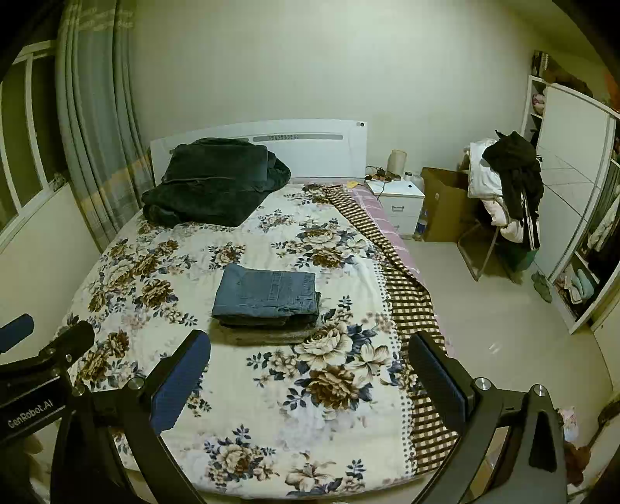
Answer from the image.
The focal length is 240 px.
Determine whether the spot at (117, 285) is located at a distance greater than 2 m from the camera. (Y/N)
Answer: N
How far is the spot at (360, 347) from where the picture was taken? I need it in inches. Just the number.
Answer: 26.4
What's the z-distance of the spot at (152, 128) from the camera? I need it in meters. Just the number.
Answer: 1.477
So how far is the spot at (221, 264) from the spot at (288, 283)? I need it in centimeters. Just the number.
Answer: 43.2
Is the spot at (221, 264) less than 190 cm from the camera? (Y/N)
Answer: Y
